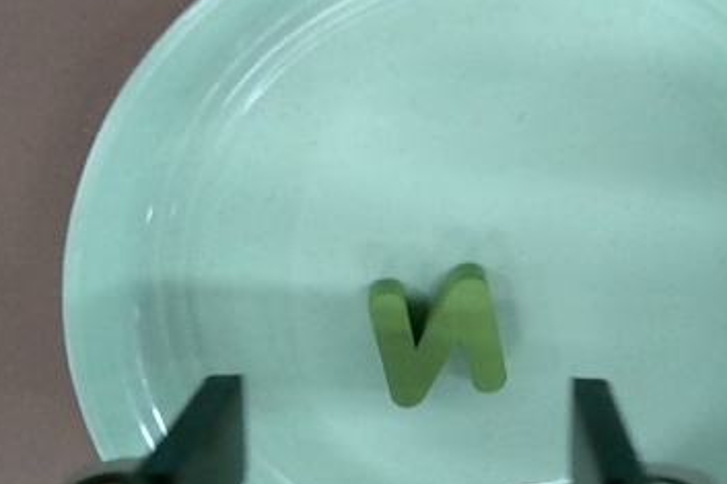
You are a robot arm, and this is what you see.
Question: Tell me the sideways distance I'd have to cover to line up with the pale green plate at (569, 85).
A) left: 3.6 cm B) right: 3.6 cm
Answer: B

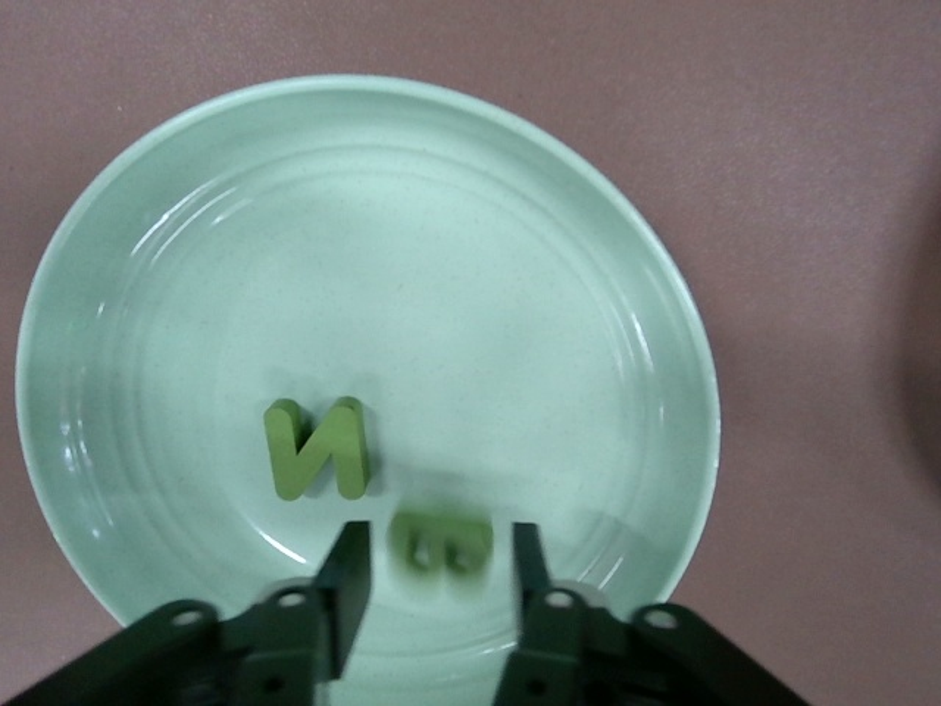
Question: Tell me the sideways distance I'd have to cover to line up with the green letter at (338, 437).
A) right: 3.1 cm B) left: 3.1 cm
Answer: B

